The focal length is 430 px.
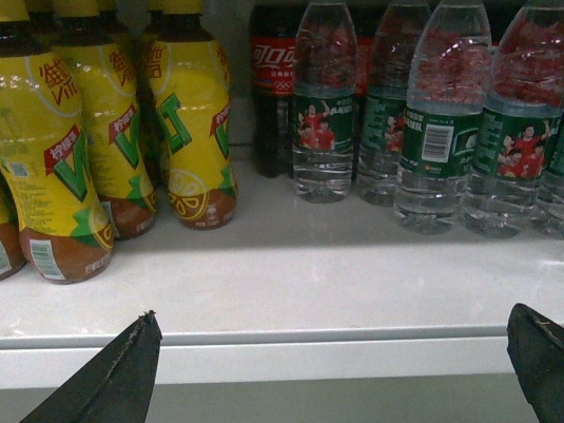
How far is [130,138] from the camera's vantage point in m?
0.363

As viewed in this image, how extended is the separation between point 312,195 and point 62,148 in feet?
0.820

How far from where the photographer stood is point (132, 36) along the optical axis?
15.18 inches

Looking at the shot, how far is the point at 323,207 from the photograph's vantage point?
45.9 centimetres

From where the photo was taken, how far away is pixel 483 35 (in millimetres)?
336

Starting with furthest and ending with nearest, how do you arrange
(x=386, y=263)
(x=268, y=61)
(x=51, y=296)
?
(x=268, y=61), (x=386, y=263), (x=51, y=296)

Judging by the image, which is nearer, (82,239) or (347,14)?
(82,239)

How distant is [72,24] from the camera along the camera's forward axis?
0.331 metres

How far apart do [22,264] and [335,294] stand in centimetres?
26.0

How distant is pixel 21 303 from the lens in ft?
1.043

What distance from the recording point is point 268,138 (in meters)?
0.496

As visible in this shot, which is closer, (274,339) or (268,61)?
(274,339)

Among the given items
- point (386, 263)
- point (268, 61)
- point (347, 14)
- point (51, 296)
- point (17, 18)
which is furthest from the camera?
point (268, 61)

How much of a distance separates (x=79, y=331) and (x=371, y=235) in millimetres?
260

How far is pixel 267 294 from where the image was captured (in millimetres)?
326

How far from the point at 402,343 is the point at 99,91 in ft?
0.955

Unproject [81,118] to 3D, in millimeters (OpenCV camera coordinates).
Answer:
(-143, -66, 310)

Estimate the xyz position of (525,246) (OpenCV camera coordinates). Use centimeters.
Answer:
(22.4, 3.2, 38.0)

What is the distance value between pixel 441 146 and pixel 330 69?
12.5 centimetres

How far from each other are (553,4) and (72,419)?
39.3 centimetres

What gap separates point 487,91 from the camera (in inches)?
13.77

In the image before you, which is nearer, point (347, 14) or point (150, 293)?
point (150, 293)

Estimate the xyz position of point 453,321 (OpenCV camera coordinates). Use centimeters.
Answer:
(12.4, 7.9, 29.7)
